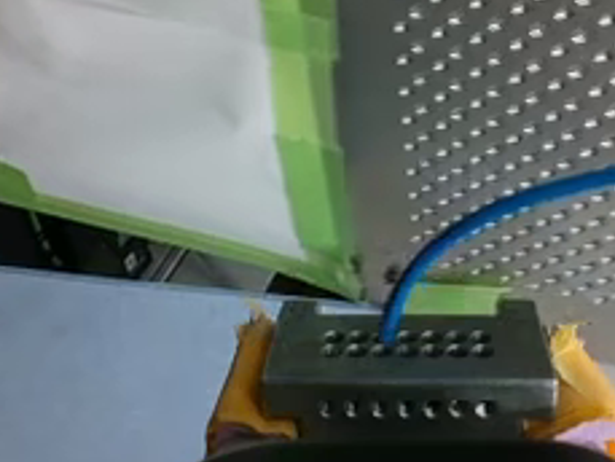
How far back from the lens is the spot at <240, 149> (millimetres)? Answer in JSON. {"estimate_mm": 528}
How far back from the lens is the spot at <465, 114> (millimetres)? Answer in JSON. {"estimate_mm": 433}
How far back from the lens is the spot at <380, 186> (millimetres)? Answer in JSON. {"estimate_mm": 500}
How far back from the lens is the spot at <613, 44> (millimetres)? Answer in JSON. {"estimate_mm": 362}
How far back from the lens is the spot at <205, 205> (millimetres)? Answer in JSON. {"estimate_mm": 594}
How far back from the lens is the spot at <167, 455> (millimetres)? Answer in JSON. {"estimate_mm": 787}
